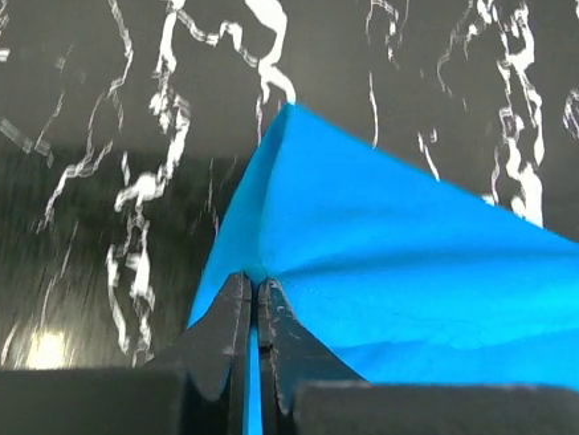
Q: Tell me how far into the scene point (410,228) sits, measured from the camera. Give it in cm. Just the number.
A: 23.3
Q: Guess how far point (23,80) is from the lens. Give it in cm. Just the number.
A: 22.4
Q: What is the direct line distance between point (467,370) and point (206,369) in cm? Just the number.
A: 20.8
Q: Estimate the distance that separates point (482,364) and point (23,80). Give it in cm. Just the number.
A: 25.5
Q: How far off is point (16,253) from whoever took this picture in cm? Just the number.
A: 21.7
Q: dist point (16,253) to point (410,228) in cm? Just the number.
A: 17.3
Q: In this picture, how far from the camera is point (259,141) in cm? Just the number.
A: 24.4
Q: depth of point (206,369)
Give it in cm. Just the number.
A: 8.1
